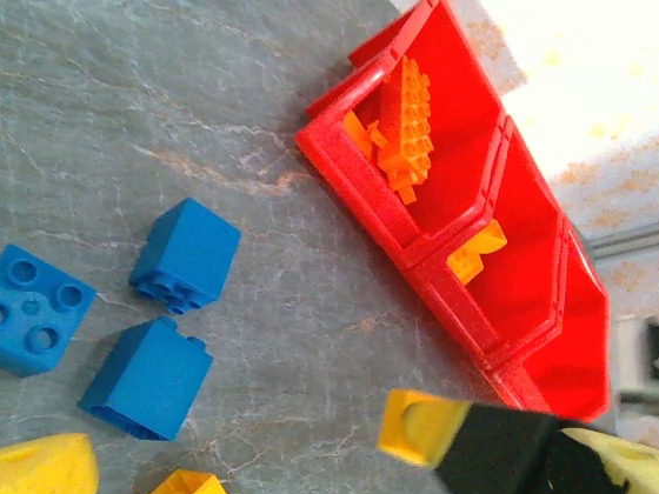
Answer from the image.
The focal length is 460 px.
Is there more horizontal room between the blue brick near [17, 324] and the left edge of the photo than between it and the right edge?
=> no
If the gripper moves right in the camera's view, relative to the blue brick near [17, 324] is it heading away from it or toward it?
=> away from it
